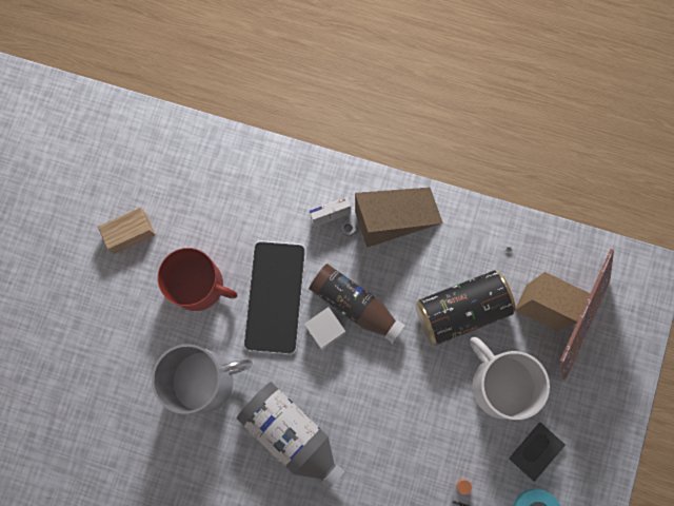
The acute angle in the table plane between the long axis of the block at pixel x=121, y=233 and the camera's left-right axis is 25°.
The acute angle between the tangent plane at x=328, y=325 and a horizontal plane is 0°.
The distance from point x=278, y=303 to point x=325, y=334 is 8.9 cm.
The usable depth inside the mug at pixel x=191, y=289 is 6.7 cm.
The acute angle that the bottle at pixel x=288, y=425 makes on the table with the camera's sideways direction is 43°.
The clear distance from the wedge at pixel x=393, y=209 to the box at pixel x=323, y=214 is 0.6 cm.
